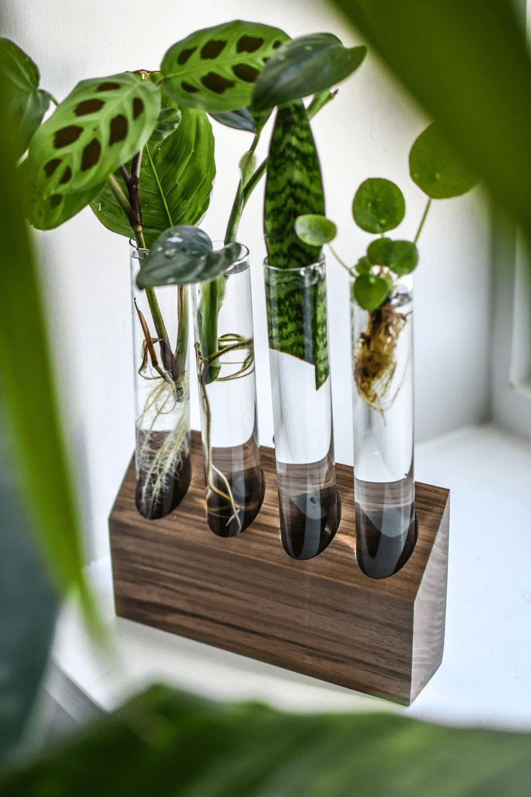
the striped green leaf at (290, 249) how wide Around 1.0 inches
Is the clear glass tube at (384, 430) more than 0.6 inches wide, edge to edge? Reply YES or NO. YES
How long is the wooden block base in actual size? Around 7.3 inches
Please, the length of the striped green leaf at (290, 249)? Around 5.2 inches
